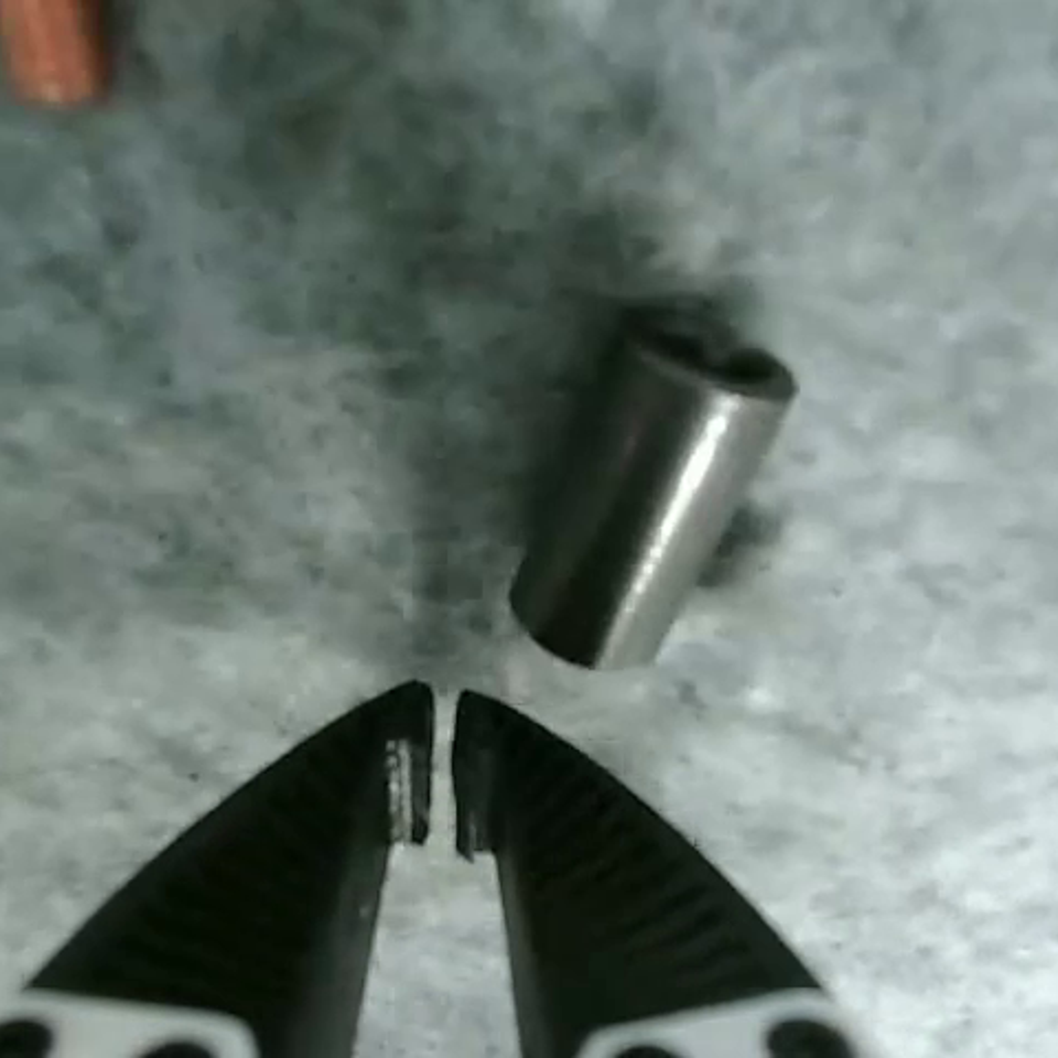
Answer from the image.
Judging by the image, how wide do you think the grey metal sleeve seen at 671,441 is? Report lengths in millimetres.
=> 18 millimetres.
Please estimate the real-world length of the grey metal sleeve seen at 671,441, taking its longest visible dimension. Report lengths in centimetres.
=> 3.8 centimetres.
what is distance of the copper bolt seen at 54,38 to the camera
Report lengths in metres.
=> 0.080 metres.
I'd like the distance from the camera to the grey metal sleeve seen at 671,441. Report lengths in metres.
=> 0.096 metres.
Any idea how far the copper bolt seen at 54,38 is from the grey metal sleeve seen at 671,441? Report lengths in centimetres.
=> 6.3 centimetres.
